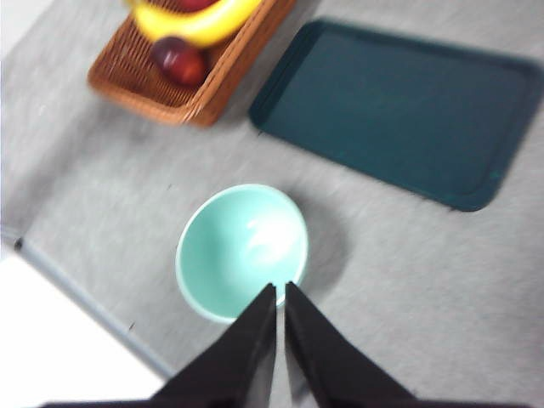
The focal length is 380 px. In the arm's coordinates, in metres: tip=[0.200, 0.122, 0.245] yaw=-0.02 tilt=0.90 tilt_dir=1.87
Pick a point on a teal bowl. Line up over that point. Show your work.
Teal bowl: at (244, 241)
Where the gripper would land: (378, 359)
Offset right in the picture ≈ -0.117 m
Offset up in the picture ≈ 0.111 m
Picture right, in the arm's axes = (cos(yaw), sin(yaw)) = (cos(-0.02), sin(-0.02)) = (1.000, -0.020)
Picture up, in the arm's axes = (-sin(yaw), cos(yaw)) = (0.020, 1.000)
Move = offset right × picture right + offset up × picture up = -0.117 × (1.000, -0.020) + 0.111 × (0.020, 1.000) = (-0.115, 0.113) m
New position = tip + move = (0.200, 0.122) + (-0.115, 0.113) = (0.085, 0.235) m
Distance to move = √((-0.115)² + 0.113²) = 0.161 m
Lined up to begin with (within 0.02 m)? 0.161 ≥ 0.02, so no
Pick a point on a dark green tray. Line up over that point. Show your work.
Dark green tray: at (429, 118)
Where the gripper would land: (378, 359)
Offset right in the picture ≈ 0.074 m
Offset up in the picture ≈ 0.214 m
Picture right, in the arm's axes = (cos(yaw), sin(yaw)) = (cos(-0.02), sin(-0.02)) = (1.000, -0.020)
Picture up, in the arm's axes = (-sin(yaw), cos(yaw)) = (0.020, 1.000)
Move = offset right × picture right + offset up × picture up = 0.074 × (1.000, -0.020) + 0.214 × (0.020, 1.000) = (0.078, 0.213) m
New position = tip + move = (0.200, 0.122) + (0.078, 0.213) = (0.278, 0.335) m
Distance to move = √(0.078² + 0.213²) = 0.227 m
Lined up to begin with (within 0.02 m)? 0.227 ≥ 0.02, so no
